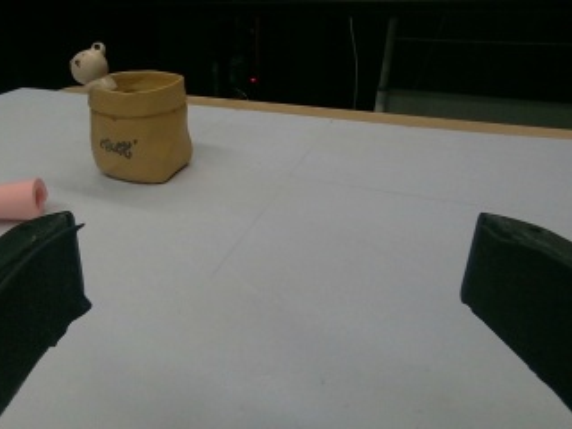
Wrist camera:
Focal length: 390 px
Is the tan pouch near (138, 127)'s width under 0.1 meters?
Yes
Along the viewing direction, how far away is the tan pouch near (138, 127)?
It's about 294 millimeters away.
